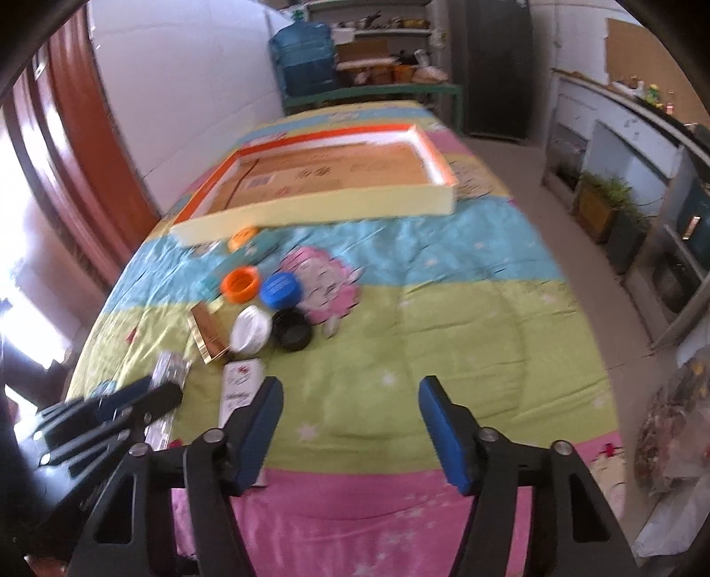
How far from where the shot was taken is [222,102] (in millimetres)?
495

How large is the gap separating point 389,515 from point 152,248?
0.387 metres

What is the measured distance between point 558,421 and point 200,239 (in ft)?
1.156

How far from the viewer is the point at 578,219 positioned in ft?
3.176

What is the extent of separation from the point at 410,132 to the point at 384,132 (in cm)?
4.1

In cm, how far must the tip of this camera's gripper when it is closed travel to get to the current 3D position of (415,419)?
4.0

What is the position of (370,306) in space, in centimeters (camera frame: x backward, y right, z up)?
(-18.5, 1.2, 0.3)

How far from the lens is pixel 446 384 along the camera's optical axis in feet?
0.474

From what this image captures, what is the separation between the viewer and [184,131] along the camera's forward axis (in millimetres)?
380

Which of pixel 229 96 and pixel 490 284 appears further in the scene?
pixel 229 96

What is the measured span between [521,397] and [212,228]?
11.94 inches

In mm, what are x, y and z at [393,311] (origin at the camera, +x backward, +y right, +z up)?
(-180, 28, -1)

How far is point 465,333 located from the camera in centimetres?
16.3

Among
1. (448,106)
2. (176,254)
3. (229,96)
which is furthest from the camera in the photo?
(448,106)

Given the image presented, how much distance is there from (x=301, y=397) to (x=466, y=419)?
9.7 centimetres

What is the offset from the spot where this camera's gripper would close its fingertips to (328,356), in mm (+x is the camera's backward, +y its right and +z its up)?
(-36, -15, 8)

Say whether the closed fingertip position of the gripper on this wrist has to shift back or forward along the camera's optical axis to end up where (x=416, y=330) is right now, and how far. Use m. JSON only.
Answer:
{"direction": "forward", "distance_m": 0.040}

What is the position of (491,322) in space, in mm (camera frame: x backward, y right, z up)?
(-164, 92, -8)

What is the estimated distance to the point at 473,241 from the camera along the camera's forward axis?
21.4cm

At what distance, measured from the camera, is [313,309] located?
0.190 m

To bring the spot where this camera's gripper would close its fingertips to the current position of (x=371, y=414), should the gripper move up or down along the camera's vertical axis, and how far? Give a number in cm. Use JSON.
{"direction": "down", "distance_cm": 2.0}

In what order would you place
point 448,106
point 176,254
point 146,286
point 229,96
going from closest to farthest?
point 146,286 < point 176,254 < point 229,96 < point 448,106

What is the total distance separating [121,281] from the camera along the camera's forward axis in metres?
0.262

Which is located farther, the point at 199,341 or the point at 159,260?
the point at 159,260

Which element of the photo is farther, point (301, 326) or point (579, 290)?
point (579, 290)

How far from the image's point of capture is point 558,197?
1108mm

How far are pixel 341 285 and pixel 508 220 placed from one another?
0.585 ft
